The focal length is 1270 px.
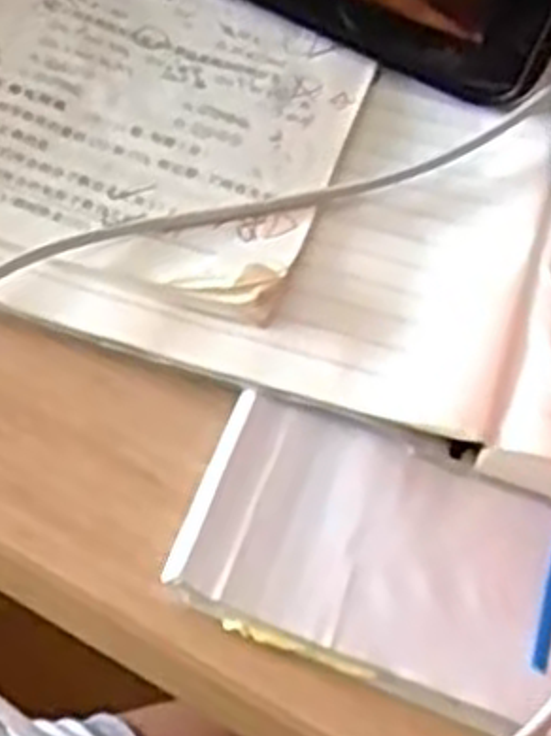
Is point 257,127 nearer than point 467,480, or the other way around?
point 467,480

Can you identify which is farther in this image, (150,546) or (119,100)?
(119,100)

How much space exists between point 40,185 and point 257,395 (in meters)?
0.08

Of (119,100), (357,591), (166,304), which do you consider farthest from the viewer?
(119,100)

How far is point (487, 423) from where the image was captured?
0.984 feet

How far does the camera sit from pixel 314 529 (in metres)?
0.29

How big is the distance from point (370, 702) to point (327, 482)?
0.05 m

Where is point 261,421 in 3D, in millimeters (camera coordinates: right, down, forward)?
(-4, 13, 308)

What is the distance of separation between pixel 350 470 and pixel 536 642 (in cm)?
5.5

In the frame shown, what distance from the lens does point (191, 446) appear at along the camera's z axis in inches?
12.10

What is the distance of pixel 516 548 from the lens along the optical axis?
0.980ft

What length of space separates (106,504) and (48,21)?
149 mm

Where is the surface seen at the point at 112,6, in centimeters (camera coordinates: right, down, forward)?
(-4.9, -10.8, 36.7)

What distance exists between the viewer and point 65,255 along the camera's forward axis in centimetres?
31.8

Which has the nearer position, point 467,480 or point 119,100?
point 467,480

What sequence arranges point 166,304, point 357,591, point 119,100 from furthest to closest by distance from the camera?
point 119,100, point 166,304, point 357,591

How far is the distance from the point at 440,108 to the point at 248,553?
0.15 m

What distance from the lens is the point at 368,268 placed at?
1.076 feet

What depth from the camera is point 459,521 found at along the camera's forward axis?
301mm

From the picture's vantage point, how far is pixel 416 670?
0.28 m

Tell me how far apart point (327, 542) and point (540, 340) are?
7.3 centimetres

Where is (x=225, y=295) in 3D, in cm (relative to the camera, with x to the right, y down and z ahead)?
(-1.2, -1.8, 31.3)

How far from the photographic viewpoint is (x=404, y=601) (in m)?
0.29
